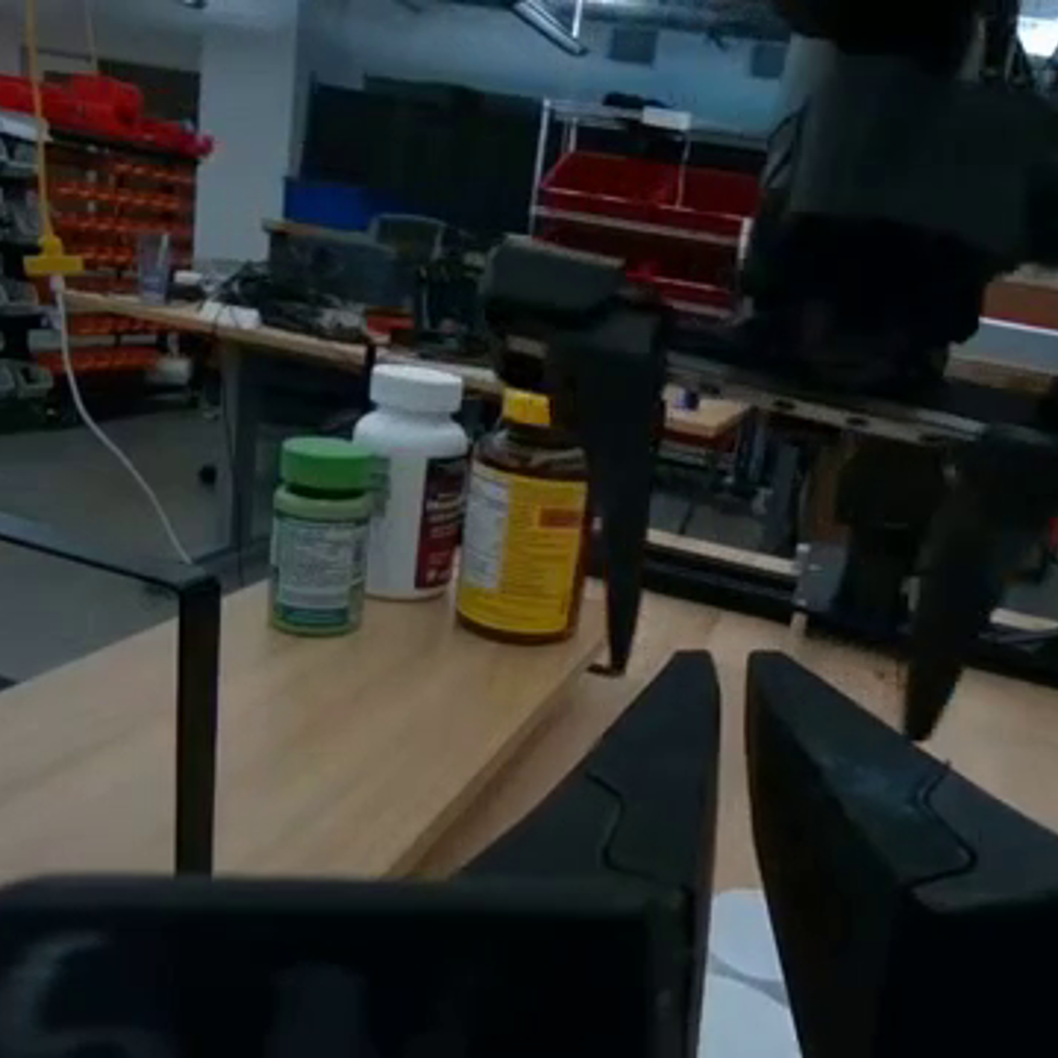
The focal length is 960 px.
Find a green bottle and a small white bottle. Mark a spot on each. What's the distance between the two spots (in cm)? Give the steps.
Green bottle: pixel (318, 512), depth ≈ 47.0 cm
Small white bottle: pixel (409, 430), depth ≈ 53.0 cm
Difference in the image plane ≈ 5.6 cm
Depth difference = 53.0 − 47.0 = 6.0 cm
Straight-line distance = √(difference in the image plane² + depth difference²) = √(5.6² + 6.0²) = 8.2 cm
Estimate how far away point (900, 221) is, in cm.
18.7
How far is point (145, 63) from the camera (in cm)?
451.0
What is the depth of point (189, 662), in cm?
19.4
